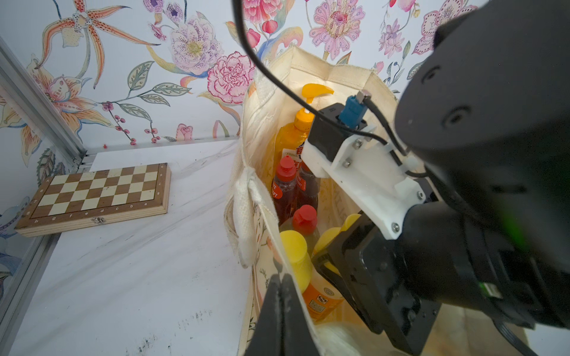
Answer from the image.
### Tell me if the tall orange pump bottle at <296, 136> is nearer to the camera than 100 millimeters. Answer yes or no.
No

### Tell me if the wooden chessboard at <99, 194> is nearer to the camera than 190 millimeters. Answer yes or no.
No

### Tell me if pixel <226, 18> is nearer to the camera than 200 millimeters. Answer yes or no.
No

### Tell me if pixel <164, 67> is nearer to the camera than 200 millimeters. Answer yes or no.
No

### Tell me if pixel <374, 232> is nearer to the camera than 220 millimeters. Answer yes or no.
Yes

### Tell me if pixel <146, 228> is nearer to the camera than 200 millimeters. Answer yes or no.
No

